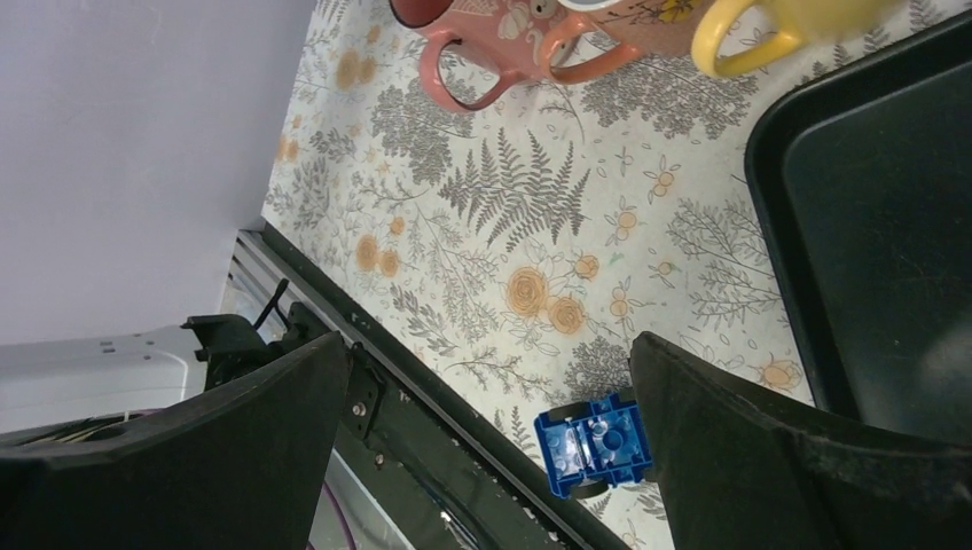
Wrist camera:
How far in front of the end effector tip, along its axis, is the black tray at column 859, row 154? 135 millimetres.
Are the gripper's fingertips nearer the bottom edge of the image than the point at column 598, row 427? No.
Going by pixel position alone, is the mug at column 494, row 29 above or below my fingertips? Above.
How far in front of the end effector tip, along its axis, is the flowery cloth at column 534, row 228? 201 millimetres.
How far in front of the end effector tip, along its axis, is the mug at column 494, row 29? 249 millimetres.
